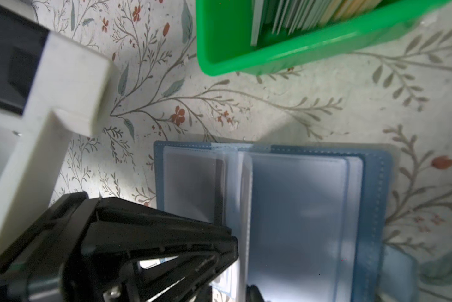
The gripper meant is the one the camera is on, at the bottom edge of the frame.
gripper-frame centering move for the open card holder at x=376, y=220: right: 6.9 cm, then up: 2.7 cm
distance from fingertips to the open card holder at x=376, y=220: 7.6 cm
